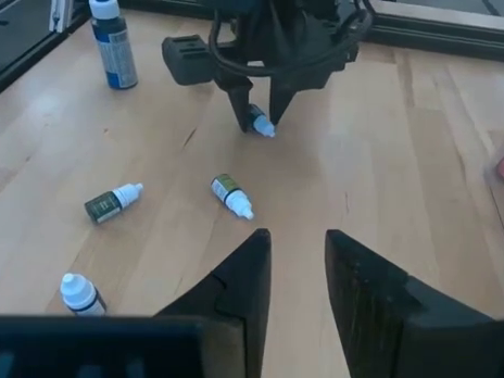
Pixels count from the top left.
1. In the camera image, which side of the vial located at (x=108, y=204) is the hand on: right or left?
Right
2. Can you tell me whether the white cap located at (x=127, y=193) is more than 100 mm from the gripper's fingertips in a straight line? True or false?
True
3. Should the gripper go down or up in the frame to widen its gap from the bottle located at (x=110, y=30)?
Down
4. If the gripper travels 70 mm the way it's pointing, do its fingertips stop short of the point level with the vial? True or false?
True
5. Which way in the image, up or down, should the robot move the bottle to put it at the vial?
Down
